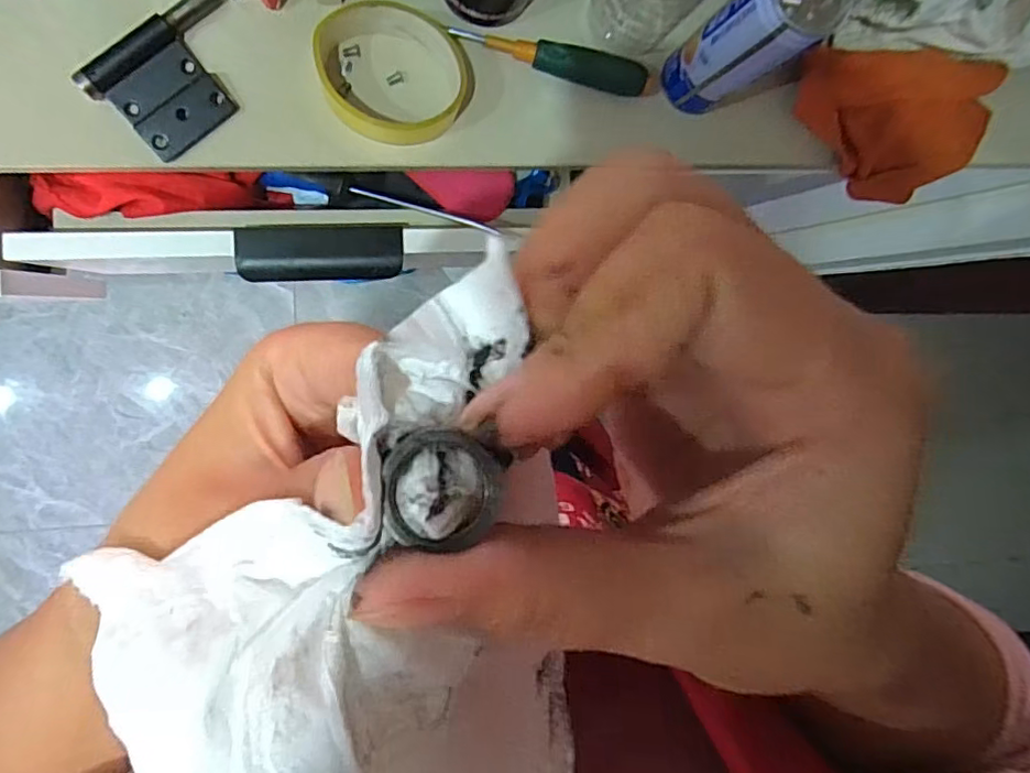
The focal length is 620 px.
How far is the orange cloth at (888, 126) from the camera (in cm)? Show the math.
Edge pixels: (793, 112), (990, 112)
Actual size ~ 15.3 cm
Size in pixels = 990 - 793 = 197 px
Distance = focal length * actual size / size in pixels = 620 * 15.3 / 197 = 48.2 cm
